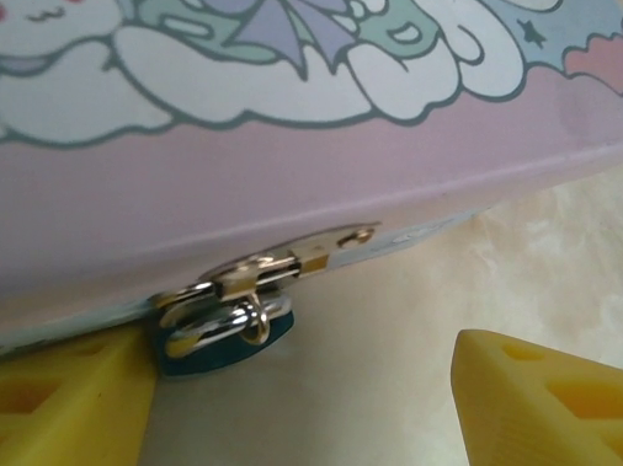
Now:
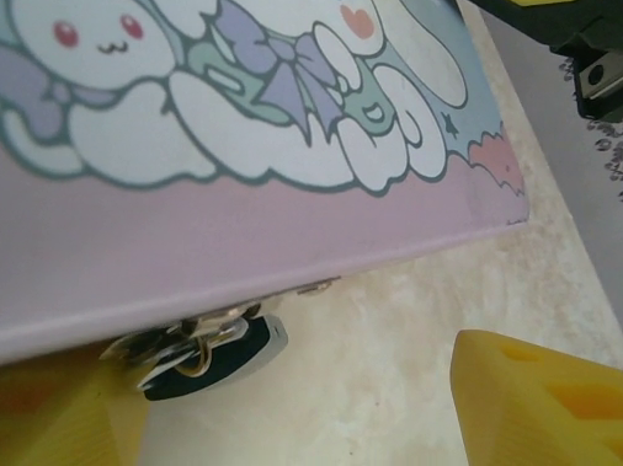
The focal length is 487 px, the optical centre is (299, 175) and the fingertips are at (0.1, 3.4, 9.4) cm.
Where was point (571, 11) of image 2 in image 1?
out of view
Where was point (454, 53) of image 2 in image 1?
out of view
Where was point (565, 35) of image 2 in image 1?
out of view
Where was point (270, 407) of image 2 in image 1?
[385, 371]
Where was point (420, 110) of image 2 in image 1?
[481, 21]
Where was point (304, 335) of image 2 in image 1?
[420, 294]
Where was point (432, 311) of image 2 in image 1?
[588, 258]
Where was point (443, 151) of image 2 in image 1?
[520, 65]
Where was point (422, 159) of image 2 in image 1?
[484, 77]
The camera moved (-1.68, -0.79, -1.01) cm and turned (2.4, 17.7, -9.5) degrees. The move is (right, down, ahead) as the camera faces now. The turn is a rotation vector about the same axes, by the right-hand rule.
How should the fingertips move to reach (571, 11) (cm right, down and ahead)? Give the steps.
Same point in image 1: out of view, so can't triangulate
Depth: about 10.6 cm
Right of the camera = (x - centre x) * depth / focal length = (571 - 299) * 10.6 / 487 = 5.9 cm
Down from the camera = (y - centre y) * depth / focal length = (11 - 175) * 10.6 / 487 = -3.6 cm
From the fingertips = (right, down, depth) - fingertips = (5.9, -3.6, 10.6) - (0.1, 3.4, 9.4) = (5.8, -7.0, 1.2) cm
Is that point where the fingertips would close? no
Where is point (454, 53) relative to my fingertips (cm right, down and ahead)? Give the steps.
Same point in image 1: out of view, so can't triangulate
Depth: about 10.9 cm
Right of the camera = (x - centre x) * depth / focal length = (454 - 299) * 10.9 / 487 = 3.5 cm
Down from the camera = (y - centre y) * depth / focal length = (53 - 175) * 10.9 / 487 = -2.7 cm
From the fingertips = (right, down, depth) - fingertips = (3.5, -2.7, 10.9) - (0.1, 3.4, 9.4) = (3.4, -6.1, 1.5) cm
Is that point where the fingertips would close? no
